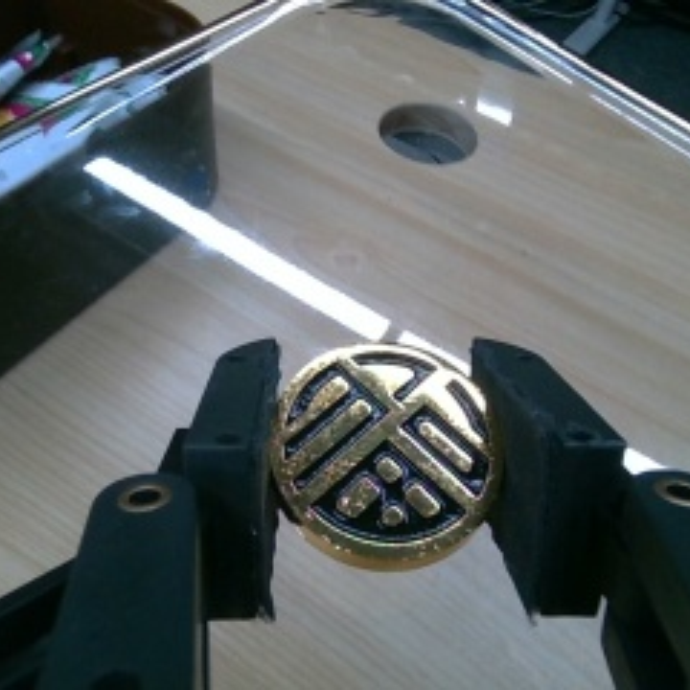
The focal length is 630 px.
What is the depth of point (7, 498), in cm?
19.1
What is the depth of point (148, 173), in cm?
22.7
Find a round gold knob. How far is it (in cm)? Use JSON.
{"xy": [383, 458], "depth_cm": 8.5}
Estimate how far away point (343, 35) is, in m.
0.362
